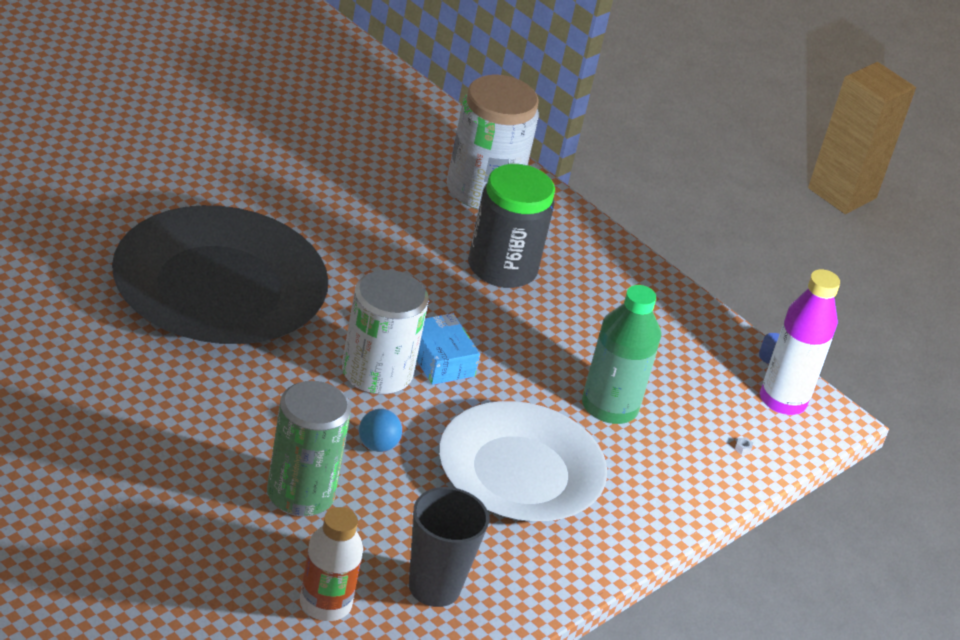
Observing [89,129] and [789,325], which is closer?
[789,325]

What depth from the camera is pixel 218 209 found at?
243.7 centimetres

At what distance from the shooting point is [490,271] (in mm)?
2433

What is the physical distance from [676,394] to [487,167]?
347mm

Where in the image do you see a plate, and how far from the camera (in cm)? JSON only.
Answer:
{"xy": [523, 460], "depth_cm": 224.3}

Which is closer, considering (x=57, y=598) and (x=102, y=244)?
(x=57, y=598)

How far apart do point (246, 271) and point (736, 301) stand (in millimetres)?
1744

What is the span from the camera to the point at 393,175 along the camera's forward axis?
2572 mm

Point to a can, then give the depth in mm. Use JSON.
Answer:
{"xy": [384, 331], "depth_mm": 2227}

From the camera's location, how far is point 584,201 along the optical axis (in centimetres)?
259.7

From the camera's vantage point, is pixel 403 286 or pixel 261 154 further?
pixel 261 154

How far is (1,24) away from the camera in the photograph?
8.748 feet

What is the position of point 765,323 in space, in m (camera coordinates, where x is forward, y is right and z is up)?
(3.954, 0.502, -0.006)

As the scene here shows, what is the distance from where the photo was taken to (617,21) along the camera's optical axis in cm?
462.9

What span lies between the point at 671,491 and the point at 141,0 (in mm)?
970

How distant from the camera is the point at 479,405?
2.272m

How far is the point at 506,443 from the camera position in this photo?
2257 millimetres

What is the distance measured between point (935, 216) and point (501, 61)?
1.084m

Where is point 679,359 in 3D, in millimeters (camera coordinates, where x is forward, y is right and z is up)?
(2410, 214, -42)
